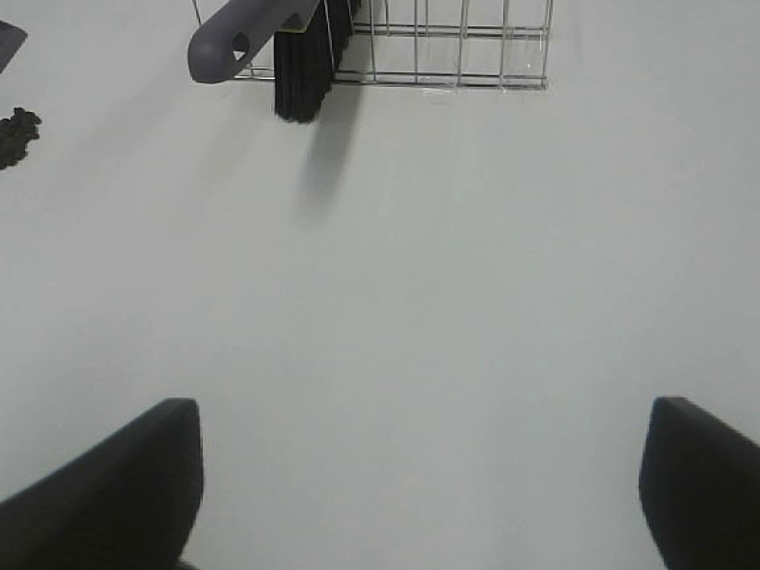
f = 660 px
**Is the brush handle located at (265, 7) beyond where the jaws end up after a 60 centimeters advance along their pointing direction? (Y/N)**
N

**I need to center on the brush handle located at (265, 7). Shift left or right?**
It's left for the brush handle located at (265, 7).

